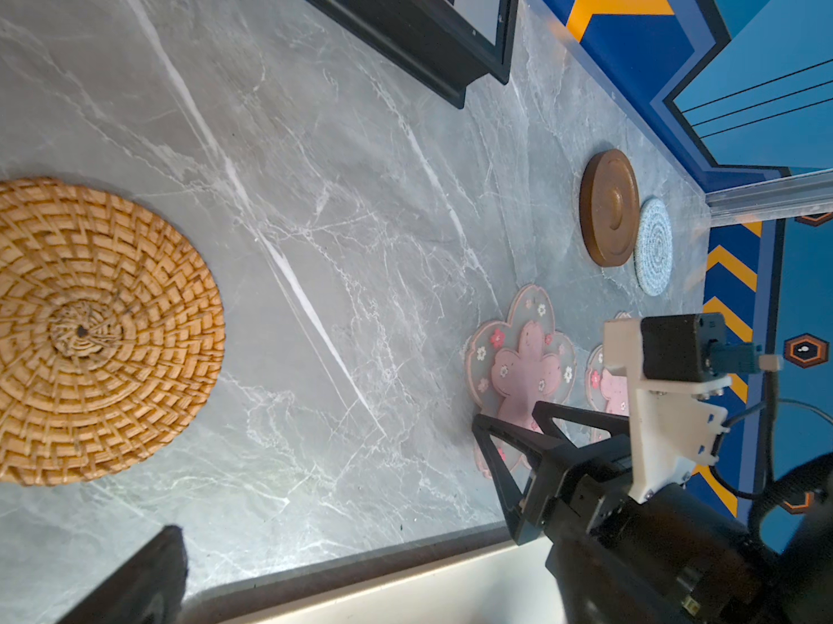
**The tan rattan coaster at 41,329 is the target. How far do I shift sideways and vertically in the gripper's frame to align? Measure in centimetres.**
Left by 12.1 centimetres; up by 2.5 centimetres.

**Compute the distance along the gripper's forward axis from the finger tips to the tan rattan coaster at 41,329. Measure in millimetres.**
66 millimetres.

